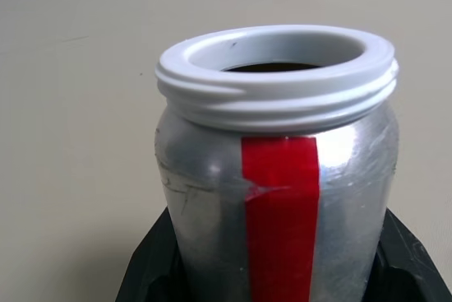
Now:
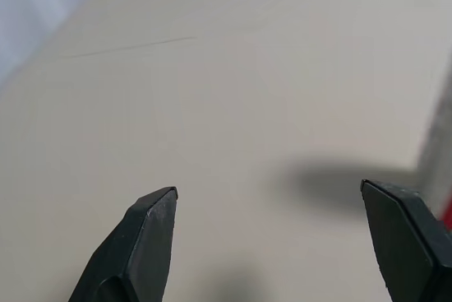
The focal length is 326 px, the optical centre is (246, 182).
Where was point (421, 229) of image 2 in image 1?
on the gripper
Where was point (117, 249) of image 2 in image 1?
on the gripper
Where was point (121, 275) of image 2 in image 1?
on the gripper
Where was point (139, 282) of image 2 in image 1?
on the gripper
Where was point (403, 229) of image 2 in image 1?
on the gripper
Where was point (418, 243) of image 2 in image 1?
on the gripper
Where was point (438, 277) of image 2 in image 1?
on the gripper
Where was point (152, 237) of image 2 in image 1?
on the gripper
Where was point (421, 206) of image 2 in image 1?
on the gripper
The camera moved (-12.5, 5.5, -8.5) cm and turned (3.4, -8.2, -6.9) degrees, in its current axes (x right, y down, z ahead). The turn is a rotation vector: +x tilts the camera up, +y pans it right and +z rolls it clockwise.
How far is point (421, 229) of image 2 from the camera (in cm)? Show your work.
Match in image 1: it moves with the camera, so can't triangulate
Depth by eye ~ 8.5 cm
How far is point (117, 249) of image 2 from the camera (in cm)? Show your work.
Match in image 1: it moves with the camera, so can't triangulate
Depth by eye ~ 8.3 cm
